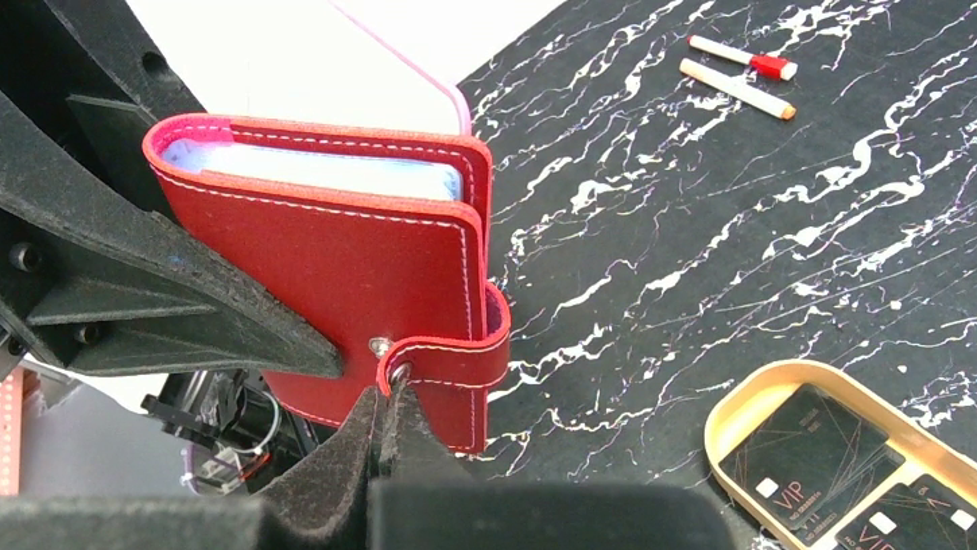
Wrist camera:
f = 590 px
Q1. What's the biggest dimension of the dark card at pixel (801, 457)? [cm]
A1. around 8.3 cm

